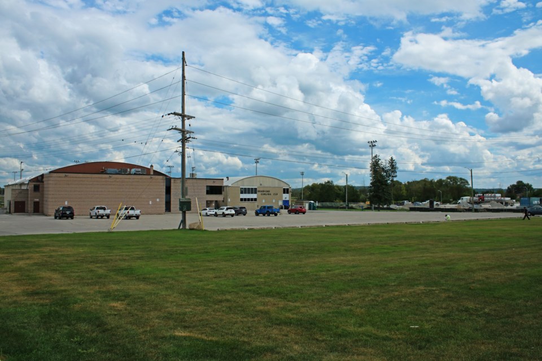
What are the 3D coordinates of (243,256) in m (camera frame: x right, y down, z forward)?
(-1.06, 2.89, 15.68)

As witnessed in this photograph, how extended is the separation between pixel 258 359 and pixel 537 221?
48.7 m

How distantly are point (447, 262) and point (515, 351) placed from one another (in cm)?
862

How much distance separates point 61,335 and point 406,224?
39664 mm

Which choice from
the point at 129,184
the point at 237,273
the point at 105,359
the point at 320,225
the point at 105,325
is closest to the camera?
the point at 105,359

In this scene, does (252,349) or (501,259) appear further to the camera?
(501,259)

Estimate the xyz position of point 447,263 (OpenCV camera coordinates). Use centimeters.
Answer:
(577, 273, 1358)

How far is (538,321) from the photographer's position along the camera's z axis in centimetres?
707

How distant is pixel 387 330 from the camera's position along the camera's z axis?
6719 mm

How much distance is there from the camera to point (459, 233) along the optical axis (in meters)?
28.3

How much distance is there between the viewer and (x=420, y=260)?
1440cm

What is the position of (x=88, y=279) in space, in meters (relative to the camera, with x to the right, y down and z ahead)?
(-4.88, 2.65, 11.11)

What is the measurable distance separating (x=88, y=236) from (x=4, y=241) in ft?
15.4

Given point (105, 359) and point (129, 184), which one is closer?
point (105, 359)

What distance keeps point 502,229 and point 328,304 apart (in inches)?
1179

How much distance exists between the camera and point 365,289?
31.7ft

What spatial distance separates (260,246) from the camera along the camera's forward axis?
1898cm

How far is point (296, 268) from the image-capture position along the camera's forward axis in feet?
42.4

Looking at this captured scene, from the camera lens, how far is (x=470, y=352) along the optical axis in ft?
18.9

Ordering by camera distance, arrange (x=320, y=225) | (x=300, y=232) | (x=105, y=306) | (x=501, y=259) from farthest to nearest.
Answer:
(x=320, y=225)
(x=300, y=232)
(x=501, y=259)
(x=105, y=306)

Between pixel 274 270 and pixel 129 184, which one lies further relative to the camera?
pixel 129 184

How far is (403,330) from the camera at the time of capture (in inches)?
264

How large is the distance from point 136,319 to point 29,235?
931 inches
